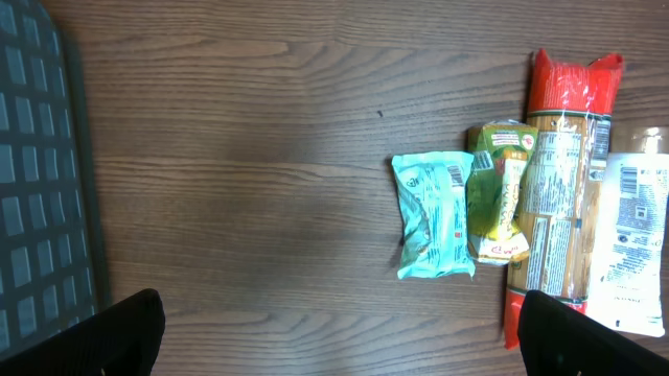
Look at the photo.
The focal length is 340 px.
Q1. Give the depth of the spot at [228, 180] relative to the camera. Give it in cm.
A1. 36 cm

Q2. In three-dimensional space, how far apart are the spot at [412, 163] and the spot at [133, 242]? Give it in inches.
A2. 12 in

